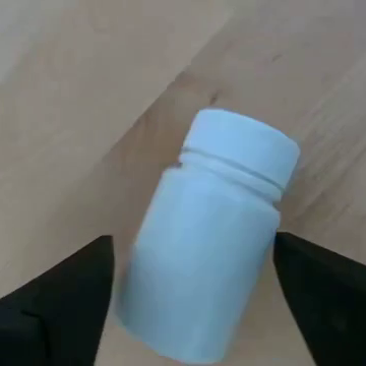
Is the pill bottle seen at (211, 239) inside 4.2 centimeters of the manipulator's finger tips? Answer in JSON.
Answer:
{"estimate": true}
